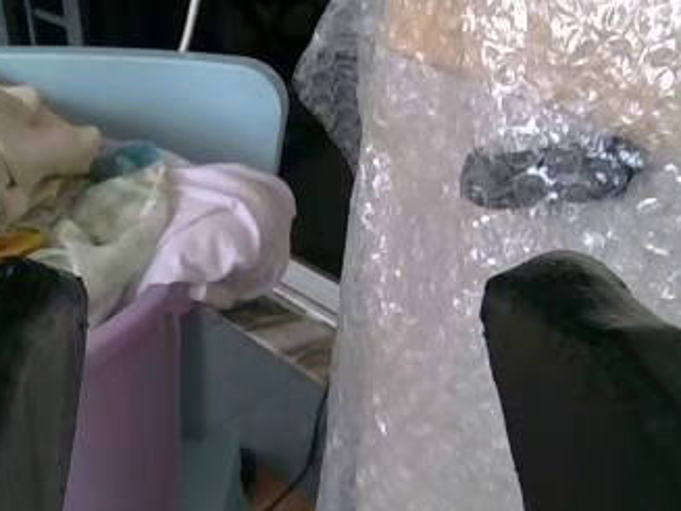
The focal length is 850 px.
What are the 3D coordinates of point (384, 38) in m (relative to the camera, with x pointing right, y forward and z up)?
(0.013, 0.273, 0.070)

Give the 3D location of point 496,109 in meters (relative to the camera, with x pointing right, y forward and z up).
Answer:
(0.043, 0.244, 0.041)

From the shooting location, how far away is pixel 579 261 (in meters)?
0.108

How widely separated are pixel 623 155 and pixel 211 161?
449 mm

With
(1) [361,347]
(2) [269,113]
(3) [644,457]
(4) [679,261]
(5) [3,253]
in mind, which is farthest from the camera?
(2) [269,113]

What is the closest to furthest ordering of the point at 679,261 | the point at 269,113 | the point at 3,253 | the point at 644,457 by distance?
the point at 644,457 → the point at 679,261 → the point at 3,253 → the point at 269,113

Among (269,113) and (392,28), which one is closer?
(392,28)

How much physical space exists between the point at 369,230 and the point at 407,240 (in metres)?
0.020

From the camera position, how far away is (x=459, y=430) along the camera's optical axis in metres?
0.282

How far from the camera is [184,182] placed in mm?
499

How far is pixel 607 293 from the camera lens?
0.309 feet

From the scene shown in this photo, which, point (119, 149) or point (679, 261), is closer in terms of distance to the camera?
point (679, 261)

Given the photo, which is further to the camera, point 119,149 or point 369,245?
point 119,149

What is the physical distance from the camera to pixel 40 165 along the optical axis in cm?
46.4

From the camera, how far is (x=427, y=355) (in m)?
0.285

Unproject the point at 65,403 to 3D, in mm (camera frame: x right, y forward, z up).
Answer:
(-31, 90, -16)

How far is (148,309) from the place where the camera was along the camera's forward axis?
17.54 inches

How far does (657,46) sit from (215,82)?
0.451m

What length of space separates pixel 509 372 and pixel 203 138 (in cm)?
55.2

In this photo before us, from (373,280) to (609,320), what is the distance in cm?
21.4

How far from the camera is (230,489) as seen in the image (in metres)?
0.771

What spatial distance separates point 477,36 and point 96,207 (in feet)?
1.029

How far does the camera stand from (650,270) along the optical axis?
0.739 feet
